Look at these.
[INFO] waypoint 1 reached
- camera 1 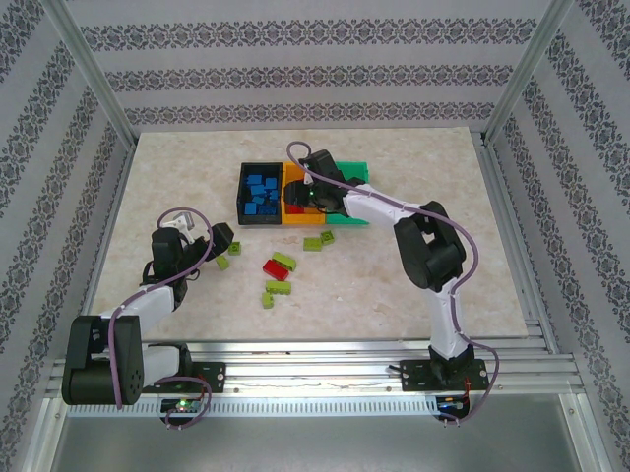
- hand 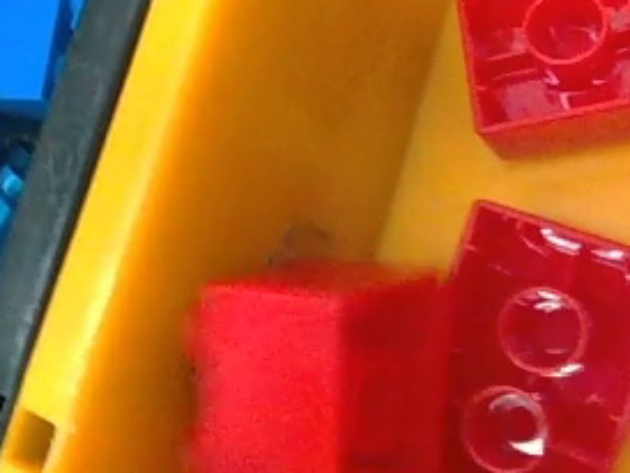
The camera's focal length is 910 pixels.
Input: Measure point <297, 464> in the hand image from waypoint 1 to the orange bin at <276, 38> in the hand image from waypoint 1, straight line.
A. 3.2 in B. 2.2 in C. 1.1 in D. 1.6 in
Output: B
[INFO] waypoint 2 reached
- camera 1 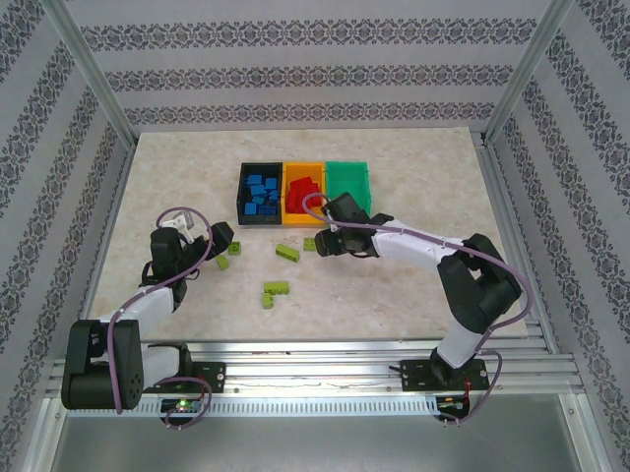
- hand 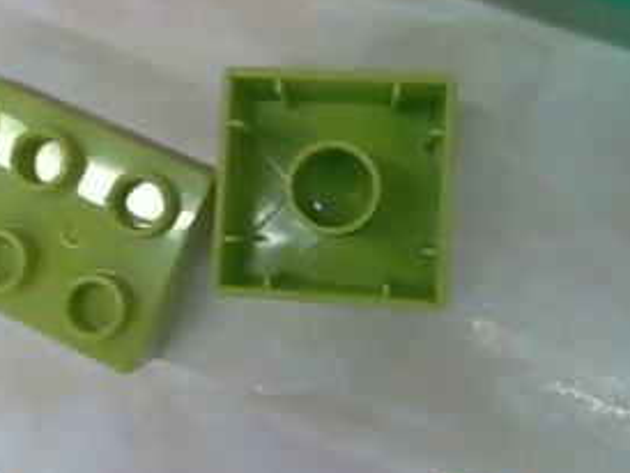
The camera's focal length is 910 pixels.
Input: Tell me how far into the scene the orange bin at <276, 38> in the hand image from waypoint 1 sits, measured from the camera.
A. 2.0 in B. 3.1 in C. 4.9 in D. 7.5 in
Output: C
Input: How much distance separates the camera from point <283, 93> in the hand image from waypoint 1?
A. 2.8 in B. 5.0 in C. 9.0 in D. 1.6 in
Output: B
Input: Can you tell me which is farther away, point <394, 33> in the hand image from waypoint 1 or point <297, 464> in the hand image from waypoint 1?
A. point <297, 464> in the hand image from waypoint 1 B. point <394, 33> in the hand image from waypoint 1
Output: B
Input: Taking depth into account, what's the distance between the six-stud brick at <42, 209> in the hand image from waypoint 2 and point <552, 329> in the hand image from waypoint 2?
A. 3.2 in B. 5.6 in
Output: A
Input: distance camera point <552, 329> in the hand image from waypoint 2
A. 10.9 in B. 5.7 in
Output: B
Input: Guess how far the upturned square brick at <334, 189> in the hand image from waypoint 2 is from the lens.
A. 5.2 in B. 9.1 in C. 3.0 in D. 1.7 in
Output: A
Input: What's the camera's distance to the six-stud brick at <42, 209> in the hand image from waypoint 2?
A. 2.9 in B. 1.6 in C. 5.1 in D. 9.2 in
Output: C
